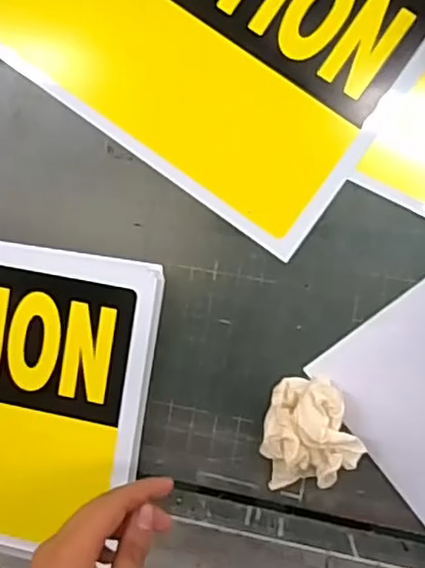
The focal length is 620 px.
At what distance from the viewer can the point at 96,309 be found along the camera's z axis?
0.527 m

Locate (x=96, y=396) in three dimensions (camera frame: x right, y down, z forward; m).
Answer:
(-0.098, 0.094, 0.536)

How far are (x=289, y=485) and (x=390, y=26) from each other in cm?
39.0

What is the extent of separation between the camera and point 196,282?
529mm

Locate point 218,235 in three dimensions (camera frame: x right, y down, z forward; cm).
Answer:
(0.5, -4.2, 52.0)

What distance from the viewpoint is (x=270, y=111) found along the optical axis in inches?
19.83

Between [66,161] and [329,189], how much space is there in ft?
0.746

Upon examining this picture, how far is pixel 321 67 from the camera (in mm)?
492

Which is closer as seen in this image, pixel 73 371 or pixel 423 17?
pixel 423 17

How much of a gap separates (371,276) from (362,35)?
0.197 metres

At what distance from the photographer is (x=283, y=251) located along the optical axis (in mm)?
513

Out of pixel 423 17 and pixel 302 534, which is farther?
pixel 302 534

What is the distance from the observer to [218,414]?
0.542m

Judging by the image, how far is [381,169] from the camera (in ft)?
1.649

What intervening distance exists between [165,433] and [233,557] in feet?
0.388

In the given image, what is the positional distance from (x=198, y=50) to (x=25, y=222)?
8.36 inches

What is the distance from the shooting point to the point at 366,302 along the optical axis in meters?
0.510

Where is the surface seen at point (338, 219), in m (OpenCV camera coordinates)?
(0.104, -0.054, 0.506)

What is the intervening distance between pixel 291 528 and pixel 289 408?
12.9 cm

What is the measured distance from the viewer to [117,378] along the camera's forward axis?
531 millimetres
